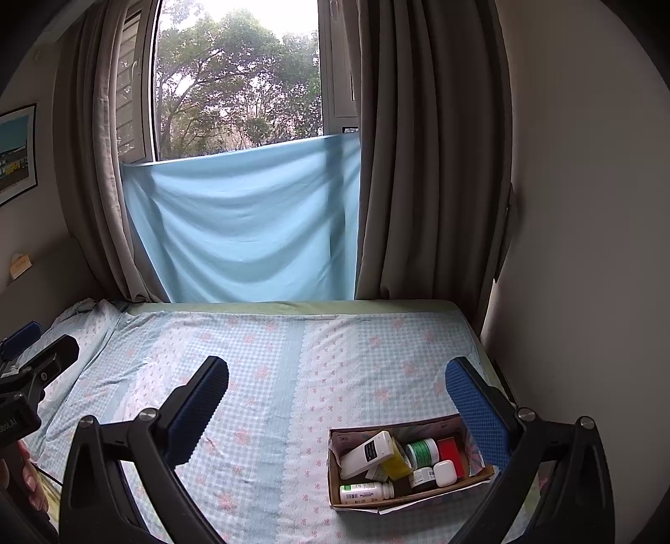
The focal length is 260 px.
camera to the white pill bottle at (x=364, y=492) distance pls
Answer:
38.2 cm
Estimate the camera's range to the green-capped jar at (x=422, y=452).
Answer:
43.2 cm
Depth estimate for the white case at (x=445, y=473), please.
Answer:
38.8 cm
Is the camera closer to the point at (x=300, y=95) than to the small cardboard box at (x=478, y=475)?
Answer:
no
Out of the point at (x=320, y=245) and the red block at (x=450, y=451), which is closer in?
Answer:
the red block at (x=450, y=451)
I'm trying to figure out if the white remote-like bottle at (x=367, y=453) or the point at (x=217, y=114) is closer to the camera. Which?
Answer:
the white remote-like bottle at (x=367, y=453)
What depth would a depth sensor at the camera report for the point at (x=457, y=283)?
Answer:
98.7 cm
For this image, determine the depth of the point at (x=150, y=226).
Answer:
108.4 cm
